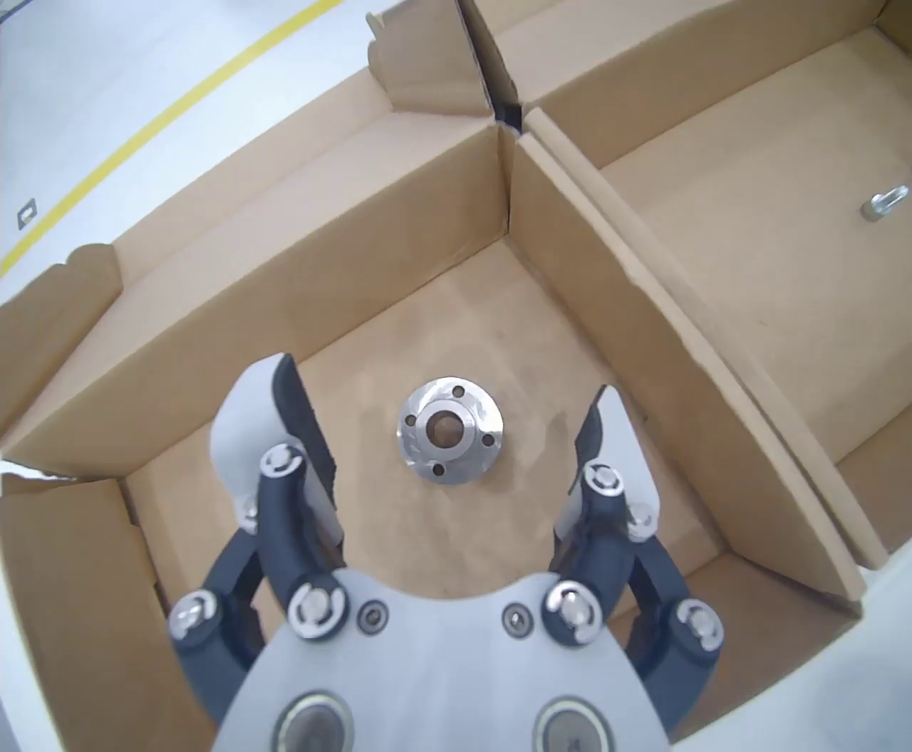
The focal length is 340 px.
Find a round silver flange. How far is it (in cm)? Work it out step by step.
Pixel: (449, 429)
Edges: (412, 394), (487, 469)
Apparent span = √((487 - 412)² + (469 - 394)²) = 106 px
Real span ≈ 5.6 cm
Depth = focal length · real span / apparent span = 340 · 5.6 / 106 = 18.0 cm
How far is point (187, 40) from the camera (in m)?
1.370
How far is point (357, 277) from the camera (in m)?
0.179
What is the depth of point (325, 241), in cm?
15.7
